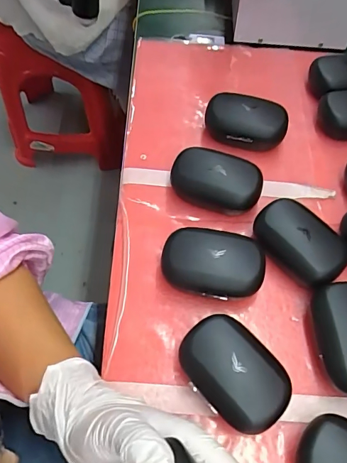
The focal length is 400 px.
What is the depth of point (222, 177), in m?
0.37
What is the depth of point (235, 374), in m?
0.28
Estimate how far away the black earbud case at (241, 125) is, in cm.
43.2
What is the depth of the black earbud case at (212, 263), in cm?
34.9
